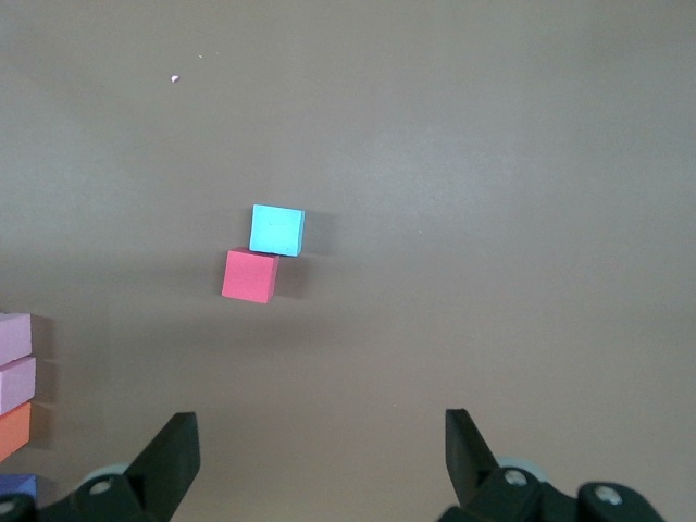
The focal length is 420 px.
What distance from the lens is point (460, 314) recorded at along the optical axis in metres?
0.605

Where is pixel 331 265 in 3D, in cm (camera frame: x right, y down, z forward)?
(-2.7, 0.4, 59.5)

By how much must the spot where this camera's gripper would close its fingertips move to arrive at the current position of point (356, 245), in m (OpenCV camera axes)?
(0.019, -0.084, 0.428)

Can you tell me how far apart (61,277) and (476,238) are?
592 millimetres

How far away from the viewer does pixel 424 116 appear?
1.878 feet

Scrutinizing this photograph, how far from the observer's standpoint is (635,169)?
0.582 metres

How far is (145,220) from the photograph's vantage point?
0.586 metres

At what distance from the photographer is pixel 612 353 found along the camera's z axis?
61.3cm

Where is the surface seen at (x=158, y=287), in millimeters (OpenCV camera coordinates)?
(-274, 36, 597)

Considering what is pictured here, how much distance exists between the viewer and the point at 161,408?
0.618 metres

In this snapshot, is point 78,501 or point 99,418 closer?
point 78,501

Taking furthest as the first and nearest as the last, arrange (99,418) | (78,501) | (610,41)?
1. (99,418)
2. (610,41)
3. (78,501)

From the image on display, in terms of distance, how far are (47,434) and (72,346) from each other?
0.471ft

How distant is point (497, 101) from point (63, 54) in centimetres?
58.8

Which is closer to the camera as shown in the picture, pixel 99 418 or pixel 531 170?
pixel 531 170

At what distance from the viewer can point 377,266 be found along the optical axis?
59.6cm

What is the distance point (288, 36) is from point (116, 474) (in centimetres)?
57.6

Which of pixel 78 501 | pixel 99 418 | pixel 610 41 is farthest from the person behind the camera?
pixel 99 418

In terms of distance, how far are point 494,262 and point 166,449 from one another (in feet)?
1.776

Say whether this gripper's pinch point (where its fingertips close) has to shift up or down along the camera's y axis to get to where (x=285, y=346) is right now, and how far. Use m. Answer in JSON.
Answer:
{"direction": "down", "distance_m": 0.061}

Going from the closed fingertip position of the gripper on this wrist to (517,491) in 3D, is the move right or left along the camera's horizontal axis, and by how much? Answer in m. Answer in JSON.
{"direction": "right", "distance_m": 0.050}

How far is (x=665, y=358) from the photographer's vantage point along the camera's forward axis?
0.614m

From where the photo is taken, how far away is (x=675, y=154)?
22.82 inches

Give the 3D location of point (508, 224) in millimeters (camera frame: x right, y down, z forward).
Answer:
(222, -54, 590)

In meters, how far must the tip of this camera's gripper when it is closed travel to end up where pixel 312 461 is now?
0.525

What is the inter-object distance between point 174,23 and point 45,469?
67.3 cm
